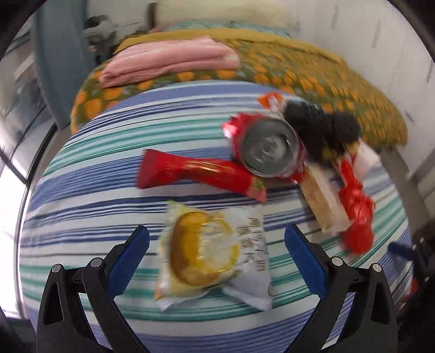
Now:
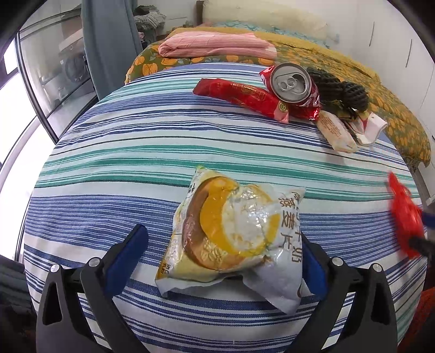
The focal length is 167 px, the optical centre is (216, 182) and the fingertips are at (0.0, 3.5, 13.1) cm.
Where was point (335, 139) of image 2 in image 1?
[325, 222]
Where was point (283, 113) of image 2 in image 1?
[258, 191]
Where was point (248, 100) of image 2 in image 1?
[211, 180]
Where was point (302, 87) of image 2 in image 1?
[284, 148]
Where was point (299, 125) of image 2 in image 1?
[277, 193]
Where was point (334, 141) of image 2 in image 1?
[323, 224]
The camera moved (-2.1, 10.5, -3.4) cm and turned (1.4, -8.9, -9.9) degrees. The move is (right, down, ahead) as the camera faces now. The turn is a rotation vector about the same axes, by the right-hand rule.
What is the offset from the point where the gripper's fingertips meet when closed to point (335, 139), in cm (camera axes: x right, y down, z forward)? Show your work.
In image 1: (325, 222)
Lens distortion: too large to triangulate
Depth by eye ~ 14.8 cm
Right of the camera ~ 13.4 cm
Down from the camera ~ -4.8 cm
From the fingertips = (right, down, depth) - fingertips = (13.4, -4.8, 14.8) - (0.0, 3.5, 13.1) = (13.4, -8.3, 1.7) cm
Between the fingers? no
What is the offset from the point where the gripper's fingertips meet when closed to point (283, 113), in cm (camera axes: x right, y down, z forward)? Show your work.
In image 1: (258, 191)
Lens distortion: too large to triangulate
Depth by eye ~ 17.9 cm
Right of the camera ~ 8.1 cm
Down from the camera ~ -8.4 cm
From the fingertips = (right, down, depth) - fingertips = (8.1, -8.4, 17.9) - (0.0, 3.5, 13.1) = (8.1, -11.9, 4.8) cm
Between the fingers? no
